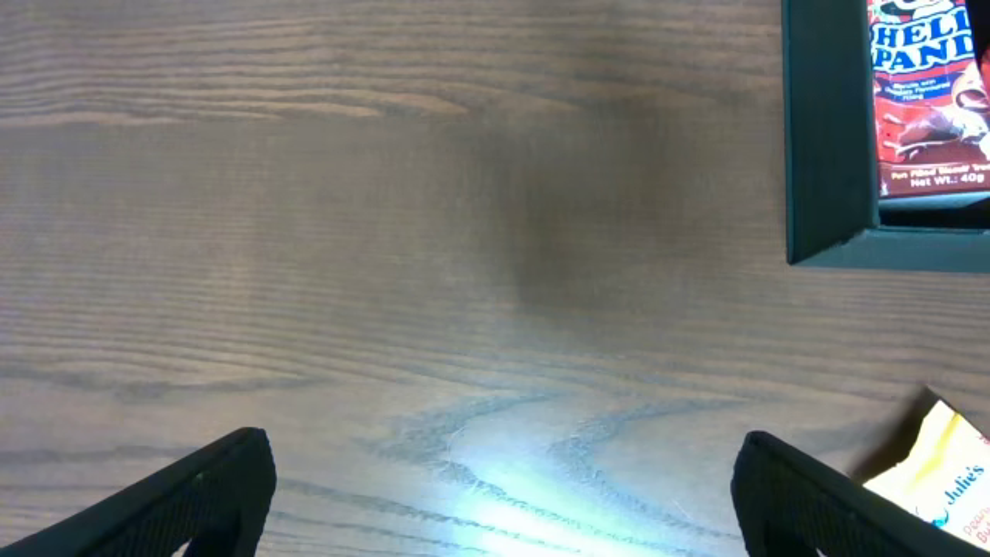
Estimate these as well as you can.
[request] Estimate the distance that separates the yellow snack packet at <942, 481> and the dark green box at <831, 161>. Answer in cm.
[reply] 16.9 cm
